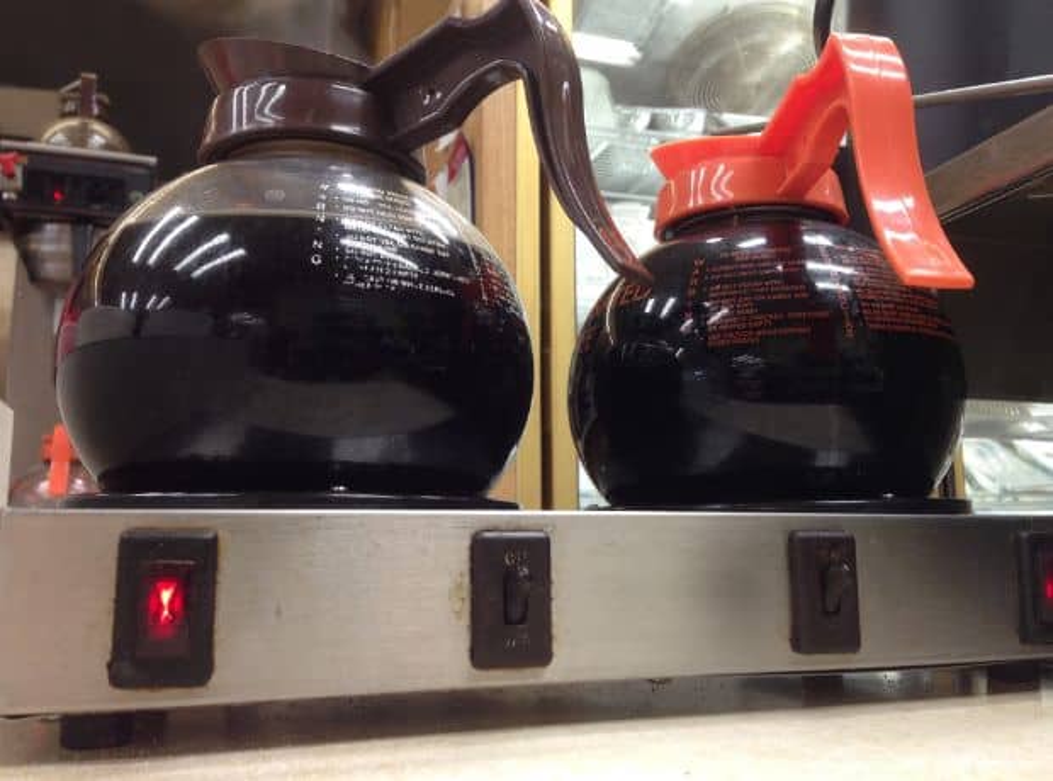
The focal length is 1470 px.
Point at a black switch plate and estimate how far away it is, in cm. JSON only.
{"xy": [192, 608], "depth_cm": 45.7}
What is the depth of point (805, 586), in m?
0.521
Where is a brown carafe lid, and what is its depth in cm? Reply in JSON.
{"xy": [291, 99], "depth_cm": 55.0}
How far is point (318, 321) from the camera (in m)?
0.508
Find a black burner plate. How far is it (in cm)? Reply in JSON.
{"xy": [282, 500], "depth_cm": 50.2}
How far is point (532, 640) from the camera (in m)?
0.486
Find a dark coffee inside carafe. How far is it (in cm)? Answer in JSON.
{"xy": [296, 359], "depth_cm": 50.5}
